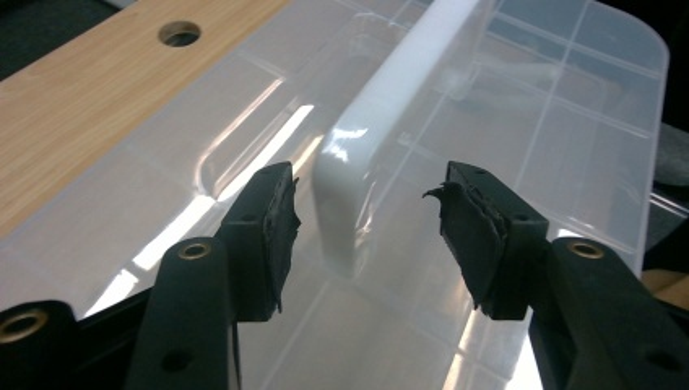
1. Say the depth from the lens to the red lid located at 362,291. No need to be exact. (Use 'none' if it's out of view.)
none
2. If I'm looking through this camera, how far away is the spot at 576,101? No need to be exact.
41 centimetres.
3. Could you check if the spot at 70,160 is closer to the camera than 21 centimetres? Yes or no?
No.
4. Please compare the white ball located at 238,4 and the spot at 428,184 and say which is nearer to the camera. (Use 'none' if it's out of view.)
none
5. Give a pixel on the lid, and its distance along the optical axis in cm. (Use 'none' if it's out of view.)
561,104, 40 centimetres
